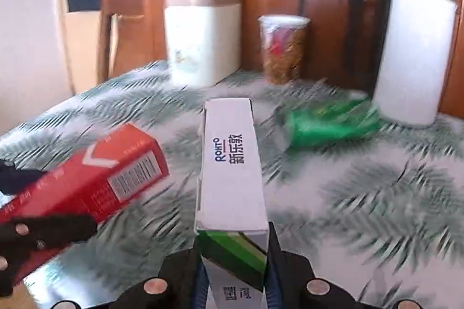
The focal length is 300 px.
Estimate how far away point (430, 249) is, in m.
0.218
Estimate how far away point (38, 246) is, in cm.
12.7
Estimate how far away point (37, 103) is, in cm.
177.8
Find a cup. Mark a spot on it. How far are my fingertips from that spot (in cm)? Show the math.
Where the fingertips would meet: pixel (233, 240), depth ≈ 12.9 cm
Cup: pixel (282, 32), depth ≈ 47.5 cm
Forward = object depth - fingertip depth = 47.5 - 12.9 = 34.6 cm
Right of the fingertips ≈ 8.7 cm
Down from the fingertips ≈ -25.3 cm
Straight-line distance = √(forward² + right² + down²) = √(34.6² + 8.7² + (-25.3)²) = 43.7 cm
